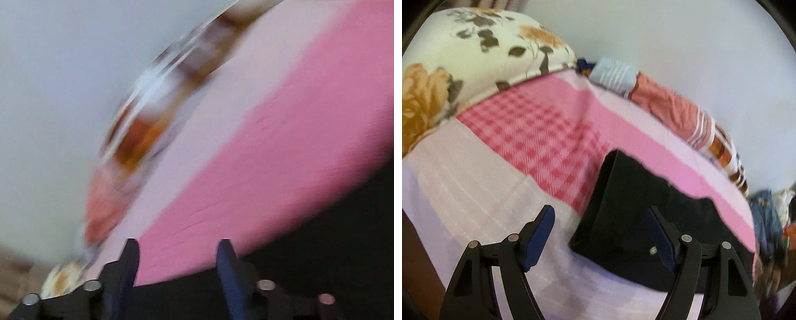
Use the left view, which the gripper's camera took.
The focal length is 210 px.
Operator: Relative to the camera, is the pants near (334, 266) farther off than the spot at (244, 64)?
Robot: no
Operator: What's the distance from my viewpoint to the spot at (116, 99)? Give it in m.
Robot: 0.583 metres, roughly.
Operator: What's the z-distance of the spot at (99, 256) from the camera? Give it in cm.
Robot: Its depth is about 66.5 centimetres.
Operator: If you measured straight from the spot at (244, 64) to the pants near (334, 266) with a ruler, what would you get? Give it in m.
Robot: ~0.348 metres
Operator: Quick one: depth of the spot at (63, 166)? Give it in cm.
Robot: 67.0 centimetres from the camera.
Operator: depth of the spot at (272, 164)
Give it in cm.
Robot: I'd say 22.5 centimetres.
